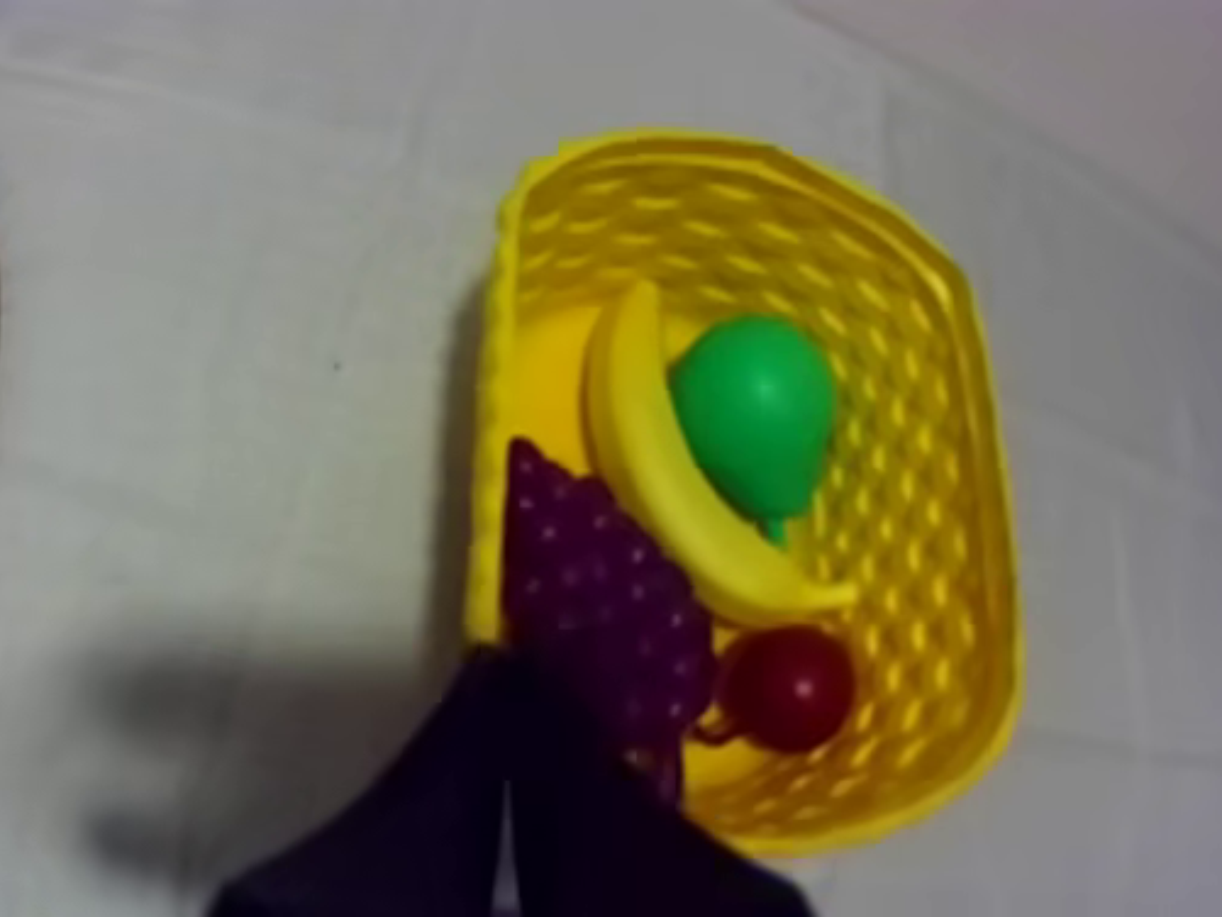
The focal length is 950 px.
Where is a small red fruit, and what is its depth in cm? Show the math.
Pixel: (789, 688)
Opposite edges: (774, 749), (794, 626)
Size in the image = √((794 - 774)² + (749 - 626)²) = 125 px
Physical size ≈ 4.3 cm
Depth = focal length × physical size / size in the image = 950 × 4.3 / 125 = 32.7 cm
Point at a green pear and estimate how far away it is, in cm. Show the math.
Pixel: (754, 410)
Opposite edges: (706, 472), (825, 353)
Size in the image = √((825 - 706)² + (472 - 353)²) = 168 px
Physical size ≈ 6.3 cm
Depth = focal length × physical size / size in the image = 950 × 6.3 / 168 = 35.6 cm
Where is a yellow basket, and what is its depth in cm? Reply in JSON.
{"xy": [918, 279], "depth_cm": 32.0}
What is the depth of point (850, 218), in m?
0.313
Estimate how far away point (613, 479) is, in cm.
33.2
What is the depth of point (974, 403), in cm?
30.2
